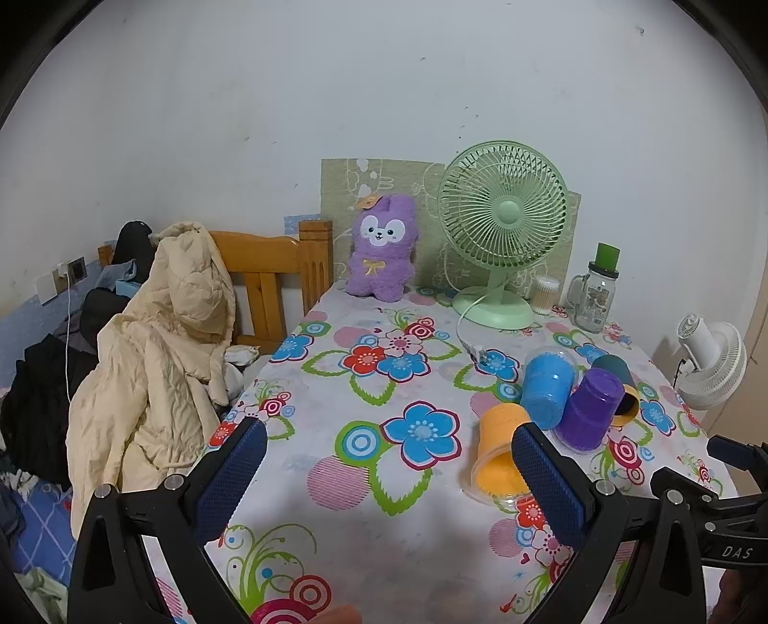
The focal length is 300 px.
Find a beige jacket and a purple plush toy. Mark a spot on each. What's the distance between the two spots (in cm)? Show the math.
Beige jacket: at (142, 416), depth ≈ 31.0 cm
Purple plush toy: at (385, 230), depth ≈ 55.1 cm
Difference in the image plane ≈ 47.9 cm
Depth difference = 55.1 - 31.0 = 24.1 cm
Total distance = sqrt(difference in the image plane^2 + depth difference^2) = sqrt(47.9^2 + 24.1^2) = 53.6 cm
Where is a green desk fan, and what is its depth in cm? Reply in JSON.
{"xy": [502, 202], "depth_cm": 37.5}
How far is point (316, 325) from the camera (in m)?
0.485
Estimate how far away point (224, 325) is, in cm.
68.7
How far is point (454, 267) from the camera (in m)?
0.647
